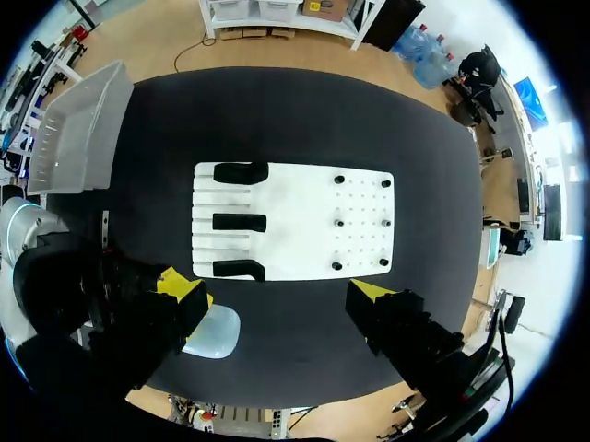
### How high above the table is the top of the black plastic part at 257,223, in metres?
0.040 metres

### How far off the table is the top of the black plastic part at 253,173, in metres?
0.044 metres

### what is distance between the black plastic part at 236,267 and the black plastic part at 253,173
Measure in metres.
0.114 metres

